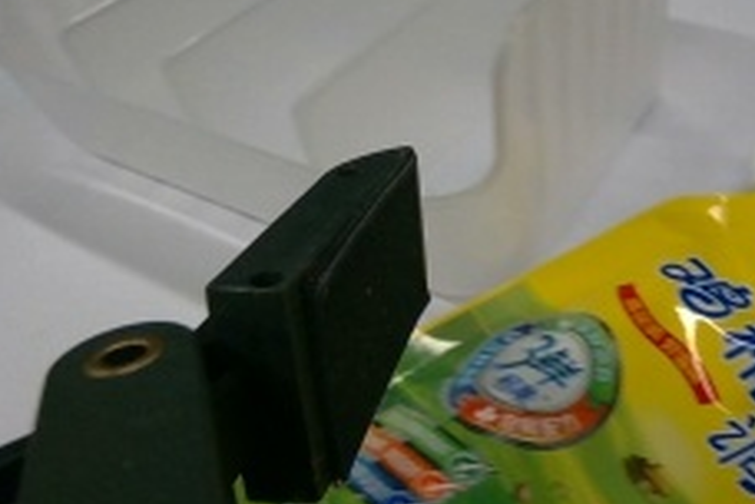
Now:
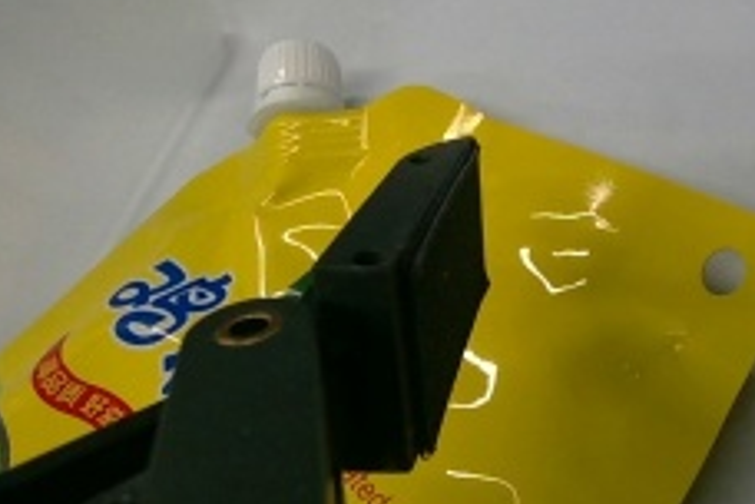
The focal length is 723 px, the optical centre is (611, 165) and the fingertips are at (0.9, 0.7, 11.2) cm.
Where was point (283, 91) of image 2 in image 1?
out of view
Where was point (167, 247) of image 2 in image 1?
[688, 245]
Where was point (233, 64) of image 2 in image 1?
[655, 114]
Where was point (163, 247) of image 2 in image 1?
[684, 244]
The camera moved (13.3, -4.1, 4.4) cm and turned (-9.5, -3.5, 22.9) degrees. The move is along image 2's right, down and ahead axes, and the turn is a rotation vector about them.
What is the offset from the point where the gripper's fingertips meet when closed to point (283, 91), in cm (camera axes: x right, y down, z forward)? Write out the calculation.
Same point in image 1: out of view, so can't triangulate
Depth by eye: about 16.8 cm
Right of the camera = (x - centre x) * depth / focal length = (283 - 611) * 16.8 / 723 = -7.6 cm
Down from the camera = (y - centre y) * depth / focal length = (91 - 165) * 16.8 / 723 = -1.7 cm
From the fingertips = (right, down, depth) - fingertips = (-7.6, -1.7, 16.8) - (0.9, 0.7, 11.2) = (-8.5, -2.4, 5.6) cm
Between the fingers? no
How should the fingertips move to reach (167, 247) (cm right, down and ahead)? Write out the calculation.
Same point in image 1: (688, 245)
Lens distortion: small
With the camera's turn undone = (688, 245) rotated by (9.5, 3.5, -22.9) degrees = (733, 83)
Shift in x = 733 - 167 = 566 px
Pixels from centre = 733 - 611 = 122 px
Depth = (focal length * move right - pixels from centre * move ahead) / shift = (723 * 13.3 - 122 * 4.4) / 566 = (9615.9 - 536.8) / 566 = 9079.1 / 566 = 16.0 cm
Right of the camera = (x - centre x) * depth / focal length = (167 - 611) * 16.0 / 723 = -9.8 cm
Down from the camera = (y - centre y) * depth / focal length = (247 - 165) * 16.0 / 723 = 1.8 cm
From the fingertips = (right, down, depth) - fingertips = (-9.8, 1.8, 16.0) - (0.9, 0.7, 11.2) = (-10.7, 1.1, 4.8) cm
Between the fingers? no
